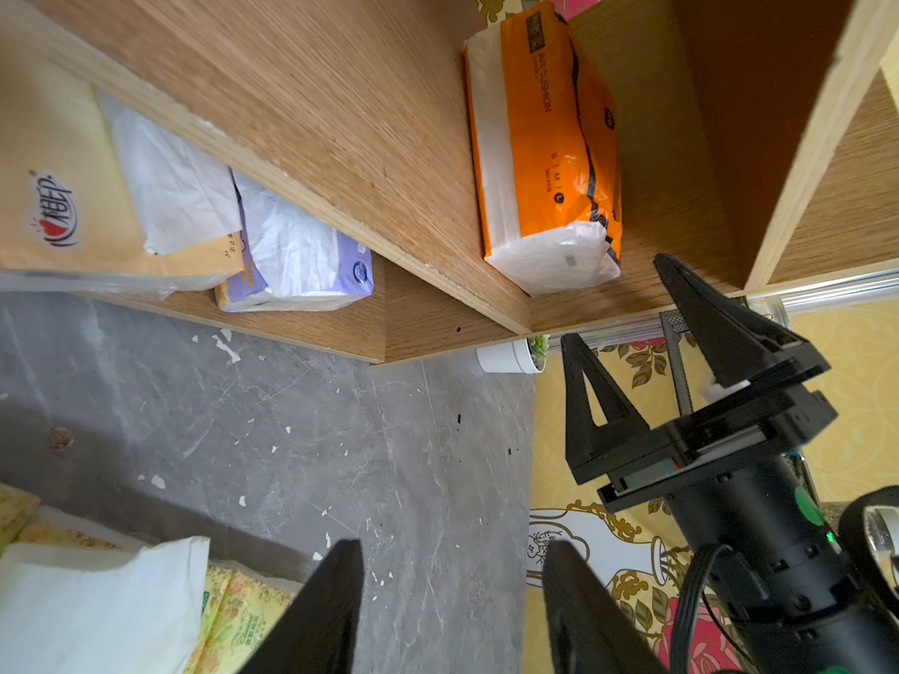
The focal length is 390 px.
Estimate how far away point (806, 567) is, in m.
0.159
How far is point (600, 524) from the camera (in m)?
0.702
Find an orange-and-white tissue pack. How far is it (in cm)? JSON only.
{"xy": [539, 98], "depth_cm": 24.0}
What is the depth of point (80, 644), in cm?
15.0
